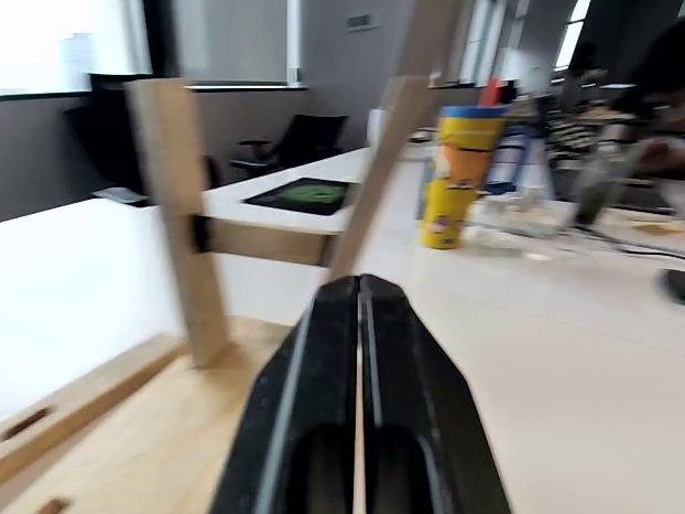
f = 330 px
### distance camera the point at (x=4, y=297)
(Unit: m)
approximately 0.396 m

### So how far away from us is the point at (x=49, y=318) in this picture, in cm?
approximately 36.3 cm

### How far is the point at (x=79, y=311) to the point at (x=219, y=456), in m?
approximately 0.281 m

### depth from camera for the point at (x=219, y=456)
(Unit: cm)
approximately 20.4 cm

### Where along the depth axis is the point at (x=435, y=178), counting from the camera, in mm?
approximately 517 mm

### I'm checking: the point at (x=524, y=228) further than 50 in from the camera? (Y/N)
N

